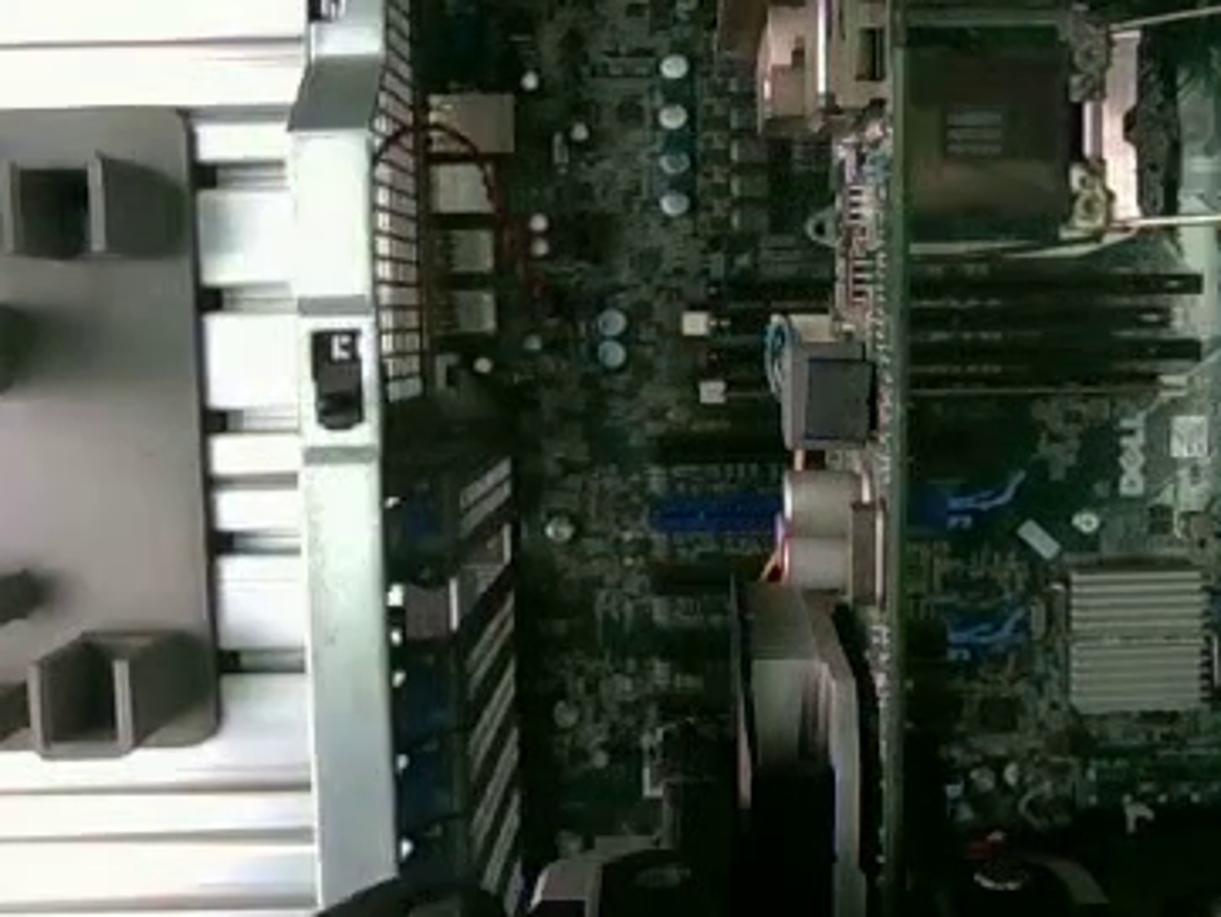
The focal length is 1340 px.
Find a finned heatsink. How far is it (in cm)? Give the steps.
Pixel: (1134, 634)
Opposite edges: (1136, 563), (1136, 715)
Size in the image = 715 - 563 = 152 px
True size ≈ 4.8 cm
Distance = focal length · true size / size in the image = 1340 · 4.8 / 152 = 42.3 cm
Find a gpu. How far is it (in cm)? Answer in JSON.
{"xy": [833, 414], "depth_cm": 14.3}
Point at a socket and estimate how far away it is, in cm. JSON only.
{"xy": [1188, 109], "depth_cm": 41.0}
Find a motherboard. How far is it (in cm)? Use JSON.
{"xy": [1171, 444], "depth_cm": 41.7}
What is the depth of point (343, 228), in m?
0.262
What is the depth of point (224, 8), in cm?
42.4
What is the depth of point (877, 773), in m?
0.130
